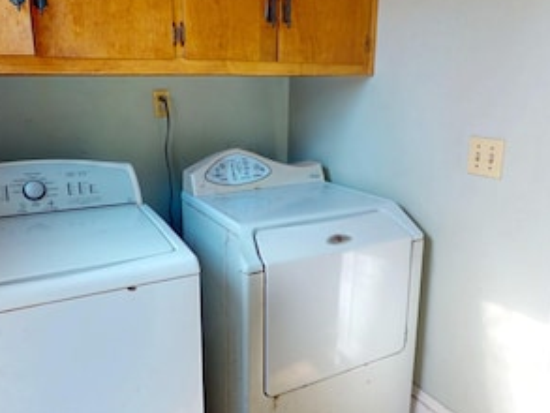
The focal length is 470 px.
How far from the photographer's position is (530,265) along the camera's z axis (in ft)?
4.62

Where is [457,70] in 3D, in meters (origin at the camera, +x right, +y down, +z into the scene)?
(0.57, -0.43, 1.50)

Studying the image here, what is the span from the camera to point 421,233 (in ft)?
5.37

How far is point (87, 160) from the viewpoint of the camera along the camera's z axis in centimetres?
171

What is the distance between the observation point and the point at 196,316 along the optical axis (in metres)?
1.19

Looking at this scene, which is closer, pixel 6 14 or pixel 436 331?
pixel 6 14

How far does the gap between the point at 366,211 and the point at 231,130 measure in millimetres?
807

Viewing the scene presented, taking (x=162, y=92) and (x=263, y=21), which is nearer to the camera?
(x=263, y=21)

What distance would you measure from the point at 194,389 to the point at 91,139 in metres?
1.11

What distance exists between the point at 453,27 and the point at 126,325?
1298mm

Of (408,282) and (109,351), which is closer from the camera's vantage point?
(109,351)

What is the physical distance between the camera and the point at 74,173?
5.22 feet

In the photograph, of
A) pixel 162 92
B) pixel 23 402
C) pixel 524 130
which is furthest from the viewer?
pixel 162 92

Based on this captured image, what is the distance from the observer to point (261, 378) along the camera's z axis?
1438 mm

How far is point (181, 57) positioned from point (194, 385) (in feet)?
3.14

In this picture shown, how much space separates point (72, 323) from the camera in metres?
1.03

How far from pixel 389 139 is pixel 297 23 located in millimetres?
541

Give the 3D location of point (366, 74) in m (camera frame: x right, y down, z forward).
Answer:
(0.35, -0.51, 1.79)

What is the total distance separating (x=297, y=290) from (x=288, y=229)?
190 mm

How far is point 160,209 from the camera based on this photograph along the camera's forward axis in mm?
2073

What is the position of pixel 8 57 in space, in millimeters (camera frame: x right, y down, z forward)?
(-706, -395, 1203)

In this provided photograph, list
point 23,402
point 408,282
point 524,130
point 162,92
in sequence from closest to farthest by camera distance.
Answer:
point 23,402
point 524,130
point 408,282
point 162,92

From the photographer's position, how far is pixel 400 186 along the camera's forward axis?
5.75 ft
